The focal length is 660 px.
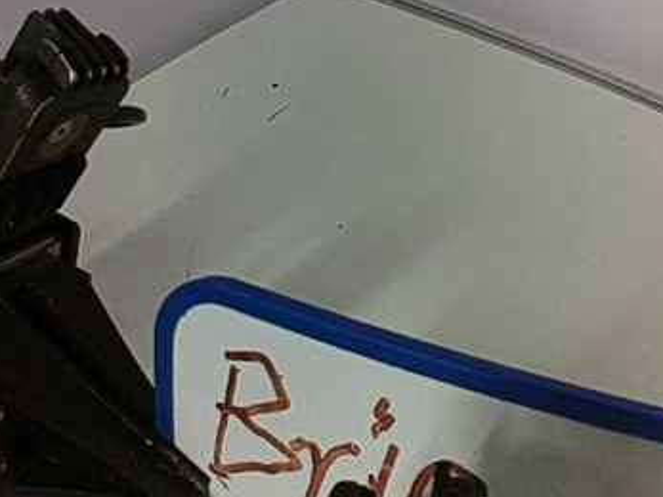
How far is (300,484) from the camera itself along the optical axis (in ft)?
0.51

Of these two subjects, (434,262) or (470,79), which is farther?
(470,79)

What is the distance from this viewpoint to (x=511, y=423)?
0.13 m

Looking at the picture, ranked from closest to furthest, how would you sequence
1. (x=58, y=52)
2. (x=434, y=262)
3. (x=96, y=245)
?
(x=58, y=52) → (x=434, y=262) → (x=96, y=245)

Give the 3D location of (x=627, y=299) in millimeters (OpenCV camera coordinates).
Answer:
(174, 33, 363)

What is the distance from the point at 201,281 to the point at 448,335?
239 mm

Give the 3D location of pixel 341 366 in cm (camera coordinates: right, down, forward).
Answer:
(0.2, 2.5, 14.0)

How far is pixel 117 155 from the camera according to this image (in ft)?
1.69

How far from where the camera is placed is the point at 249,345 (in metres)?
0.15

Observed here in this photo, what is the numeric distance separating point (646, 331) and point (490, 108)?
226 millimetres

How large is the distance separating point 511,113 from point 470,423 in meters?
0.40

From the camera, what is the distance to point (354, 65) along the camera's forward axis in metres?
0.56

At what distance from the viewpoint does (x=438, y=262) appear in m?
0.40

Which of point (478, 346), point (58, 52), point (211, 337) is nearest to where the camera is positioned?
point (58, 52)

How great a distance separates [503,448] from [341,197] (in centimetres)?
33.5

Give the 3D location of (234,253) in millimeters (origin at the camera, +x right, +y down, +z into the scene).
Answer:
(-64, 4, 430)

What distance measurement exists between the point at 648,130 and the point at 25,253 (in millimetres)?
433

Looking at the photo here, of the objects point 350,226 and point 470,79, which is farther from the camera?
point 470,79

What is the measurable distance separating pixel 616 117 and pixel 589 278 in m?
0.16

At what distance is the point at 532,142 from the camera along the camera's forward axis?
18.19 inches

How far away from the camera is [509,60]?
0.53 m

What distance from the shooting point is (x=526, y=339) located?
0.36m

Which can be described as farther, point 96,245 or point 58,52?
point 96,245
